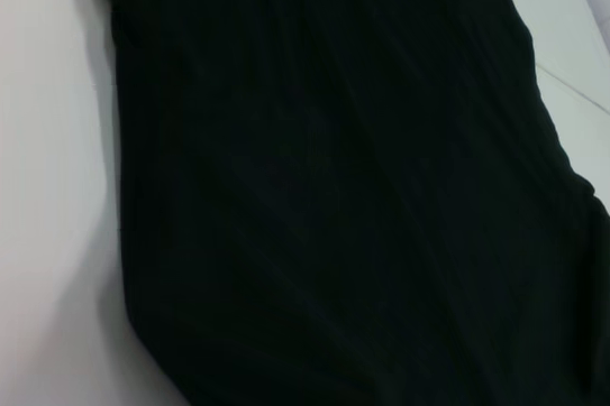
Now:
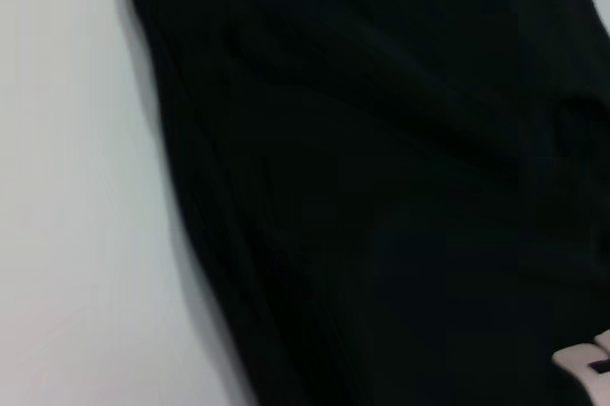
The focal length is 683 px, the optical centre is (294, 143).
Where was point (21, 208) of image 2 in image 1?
out of view
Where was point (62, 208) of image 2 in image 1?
out of view
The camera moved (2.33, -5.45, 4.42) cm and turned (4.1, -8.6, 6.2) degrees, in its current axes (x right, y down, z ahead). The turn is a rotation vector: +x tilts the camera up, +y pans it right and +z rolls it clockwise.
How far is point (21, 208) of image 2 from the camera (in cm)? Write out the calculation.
Same point in image 1: out of view, so can't triangulate
Depth by eye ≈ 21.0 cm
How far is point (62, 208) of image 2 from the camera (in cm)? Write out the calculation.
Same point in image 1: out of view, so can't triangulate
Depth by eye ≈ 21.8 cm
